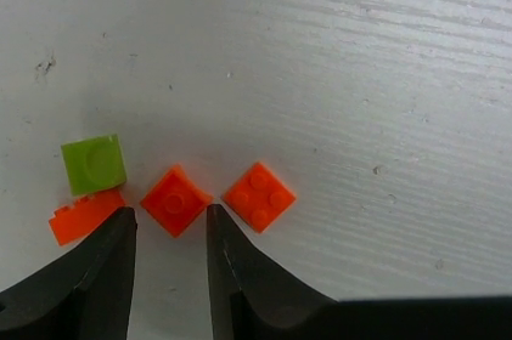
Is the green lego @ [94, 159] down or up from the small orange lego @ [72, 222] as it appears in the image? Up
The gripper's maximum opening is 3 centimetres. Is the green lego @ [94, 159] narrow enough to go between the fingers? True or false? True
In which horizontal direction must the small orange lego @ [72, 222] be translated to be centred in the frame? Right
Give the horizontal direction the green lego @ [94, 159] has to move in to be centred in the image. Right
